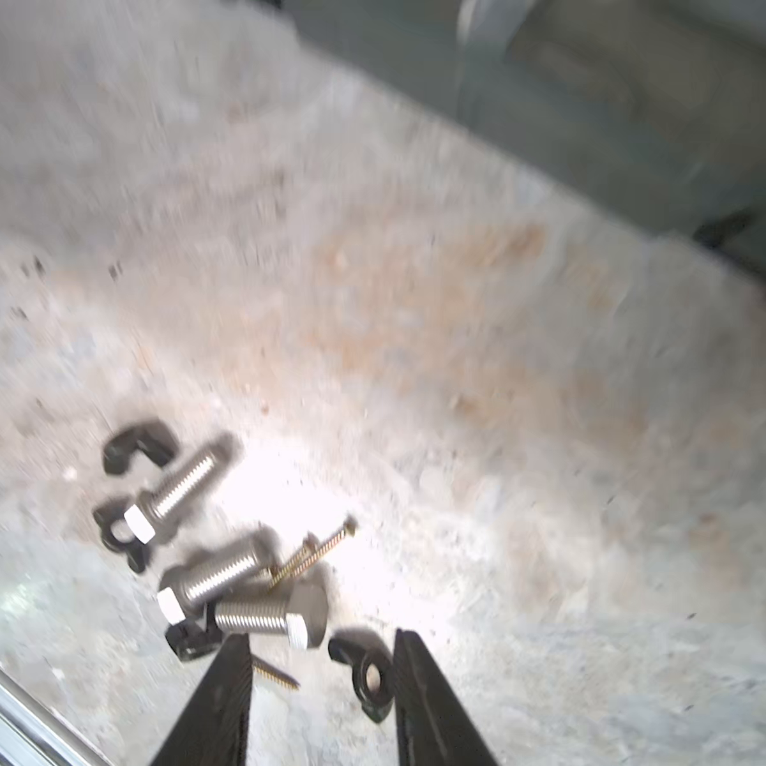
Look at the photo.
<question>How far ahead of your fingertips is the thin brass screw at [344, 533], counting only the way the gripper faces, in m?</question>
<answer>0.089 m</answer>
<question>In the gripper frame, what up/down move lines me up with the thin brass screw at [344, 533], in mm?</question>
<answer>46 mm down</answer>
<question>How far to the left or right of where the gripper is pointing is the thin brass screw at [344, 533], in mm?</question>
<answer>12 mm right</answer>
